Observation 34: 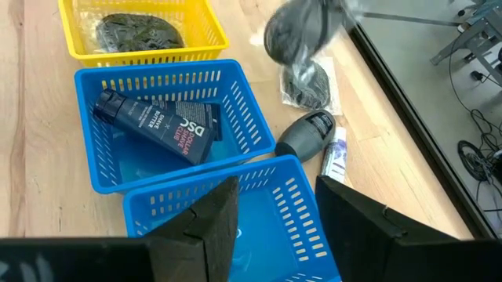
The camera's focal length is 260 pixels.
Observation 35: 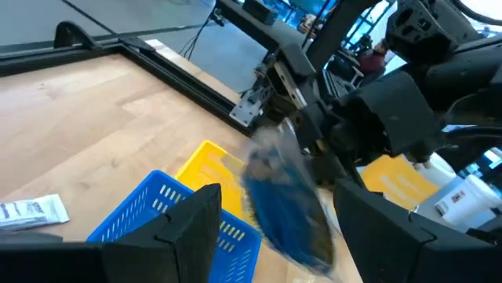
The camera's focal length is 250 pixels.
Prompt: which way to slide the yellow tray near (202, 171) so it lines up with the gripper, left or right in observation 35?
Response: Right.

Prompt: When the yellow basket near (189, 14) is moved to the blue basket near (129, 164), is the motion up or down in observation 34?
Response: Down.

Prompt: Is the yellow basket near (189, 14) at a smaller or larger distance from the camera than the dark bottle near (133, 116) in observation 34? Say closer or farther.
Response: Farther.

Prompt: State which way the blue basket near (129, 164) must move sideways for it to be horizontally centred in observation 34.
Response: Right.

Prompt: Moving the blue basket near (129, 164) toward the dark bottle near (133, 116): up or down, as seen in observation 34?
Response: Up.

